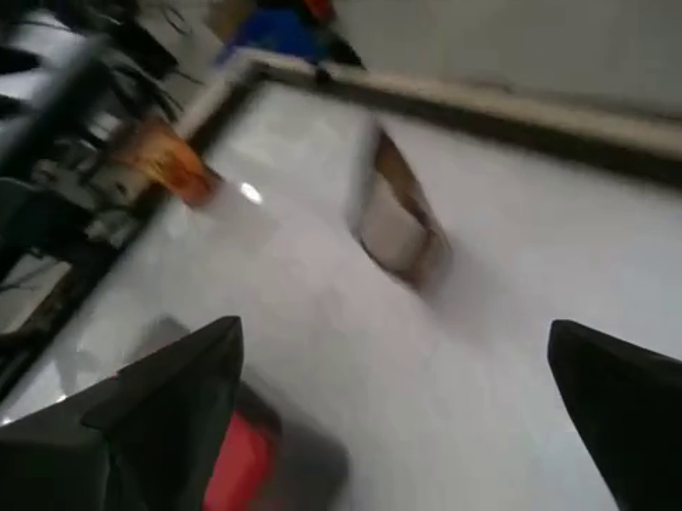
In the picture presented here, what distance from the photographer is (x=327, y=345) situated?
38.1 centimetres

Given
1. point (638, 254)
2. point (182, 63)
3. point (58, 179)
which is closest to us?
point (638, 254)

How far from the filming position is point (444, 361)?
31.6cm

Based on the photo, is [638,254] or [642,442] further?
[638,254]

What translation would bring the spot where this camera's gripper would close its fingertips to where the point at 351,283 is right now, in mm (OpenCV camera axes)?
(-4, 5, 292)

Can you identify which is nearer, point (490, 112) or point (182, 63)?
point (490, 112)

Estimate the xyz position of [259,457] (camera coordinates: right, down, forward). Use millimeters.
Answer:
(-46, 113, 256)

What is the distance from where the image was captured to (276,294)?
44.8cm

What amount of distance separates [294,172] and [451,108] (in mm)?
193

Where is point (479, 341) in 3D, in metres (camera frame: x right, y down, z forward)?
(0.094, 0.058, 0.308)

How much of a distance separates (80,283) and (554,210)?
2.103ft

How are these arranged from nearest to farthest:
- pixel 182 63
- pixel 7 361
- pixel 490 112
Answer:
pixel 490 112 → pixel 7 361 → pixel 182 63

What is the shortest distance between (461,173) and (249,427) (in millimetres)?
262

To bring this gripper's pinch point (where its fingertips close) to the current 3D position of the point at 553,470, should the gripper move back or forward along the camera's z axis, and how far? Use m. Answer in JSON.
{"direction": "forward", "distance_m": 0.139}

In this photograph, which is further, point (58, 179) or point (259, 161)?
point (58, 179)

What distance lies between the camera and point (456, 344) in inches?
12.48

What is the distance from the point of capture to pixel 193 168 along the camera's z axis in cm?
59.0

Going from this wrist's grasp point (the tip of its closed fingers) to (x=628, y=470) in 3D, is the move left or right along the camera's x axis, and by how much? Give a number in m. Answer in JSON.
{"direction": "right", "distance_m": 0.037}

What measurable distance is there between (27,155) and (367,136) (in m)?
0.681

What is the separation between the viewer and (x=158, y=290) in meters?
0.574

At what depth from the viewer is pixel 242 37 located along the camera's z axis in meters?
2.804

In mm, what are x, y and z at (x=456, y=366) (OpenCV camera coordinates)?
(79, 76, 309)

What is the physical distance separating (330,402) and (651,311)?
225 millimetres

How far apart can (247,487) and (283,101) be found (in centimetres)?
51.5

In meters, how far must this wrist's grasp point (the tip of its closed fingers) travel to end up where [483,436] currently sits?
0.206

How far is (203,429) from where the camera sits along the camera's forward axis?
0.279 feet

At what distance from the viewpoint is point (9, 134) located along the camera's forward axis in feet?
2.694
